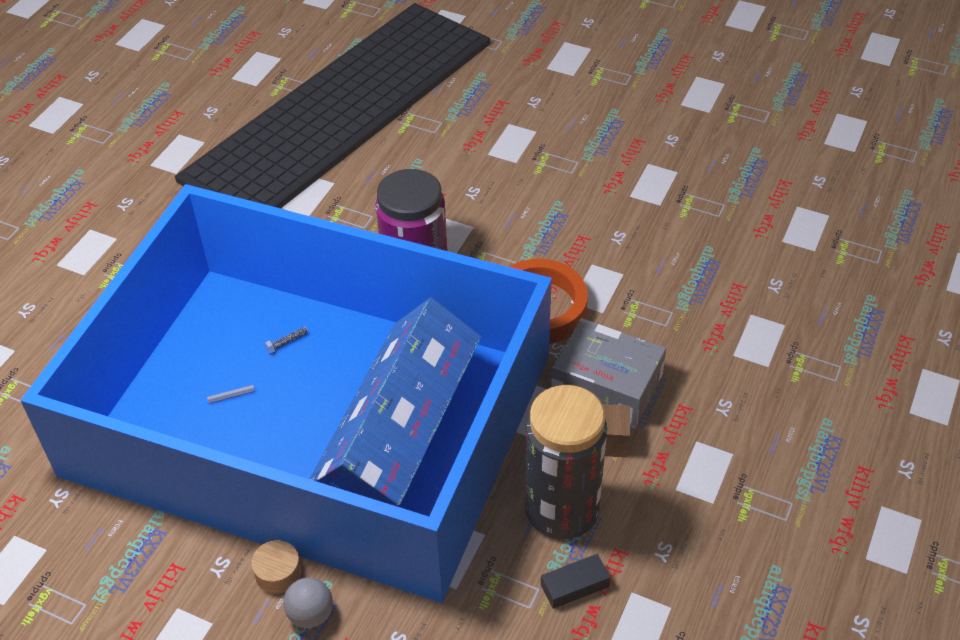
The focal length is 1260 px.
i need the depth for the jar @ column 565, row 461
3.5ft
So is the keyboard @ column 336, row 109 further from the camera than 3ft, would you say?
yes
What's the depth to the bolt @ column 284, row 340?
4.3ft
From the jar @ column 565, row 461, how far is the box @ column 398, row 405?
0.6ft
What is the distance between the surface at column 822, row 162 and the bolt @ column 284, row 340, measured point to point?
2.2ft
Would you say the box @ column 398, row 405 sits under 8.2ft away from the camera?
yes
